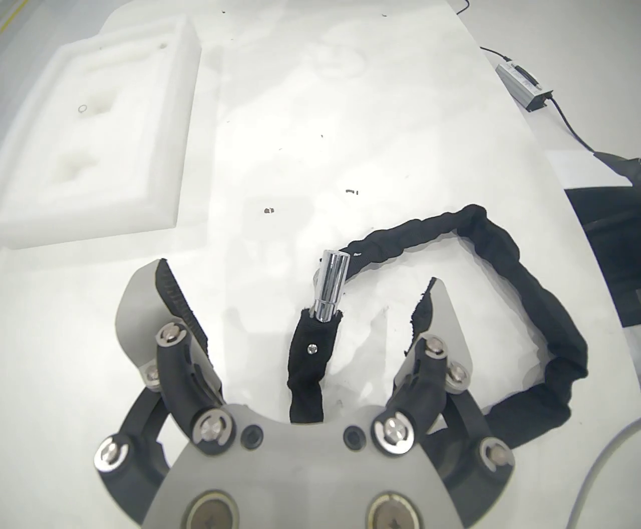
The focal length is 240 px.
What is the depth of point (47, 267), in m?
0.221
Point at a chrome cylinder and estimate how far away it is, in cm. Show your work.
Pixel: (331, 285)
Endpoints: (319, 321), (337, 250)
Size in pixels = sqrt((337 - 319)**2 + (321 - 250)**2) = 73 px
True size ~ 4.9 cm
Depth = focal length * true size / size in pixels = 240 * 4.9 / 73 = 16.1 cm
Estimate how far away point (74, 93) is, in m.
0.262
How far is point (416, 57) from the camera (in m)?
0.290
